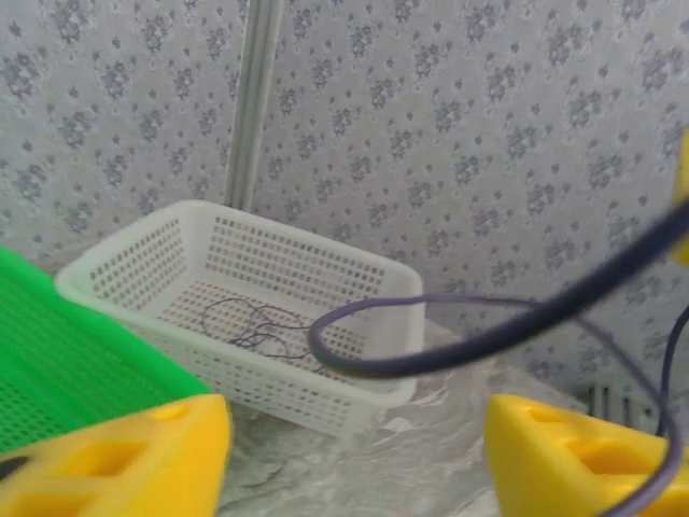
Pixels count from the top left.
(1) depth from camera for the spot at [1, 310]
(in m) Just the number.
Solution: 0.403
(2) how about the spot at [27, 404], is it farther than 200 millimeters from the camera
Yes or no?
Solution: Yes
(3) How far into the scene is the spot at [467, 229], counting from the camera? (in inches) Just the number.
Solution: 26.6
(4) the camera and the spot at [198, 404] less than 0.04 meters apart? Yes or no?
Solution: No
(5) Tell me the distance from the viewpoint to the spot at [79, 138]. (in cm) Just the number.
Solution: 56.1
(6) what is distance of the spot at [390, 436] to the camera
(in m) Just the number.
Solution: 0.456
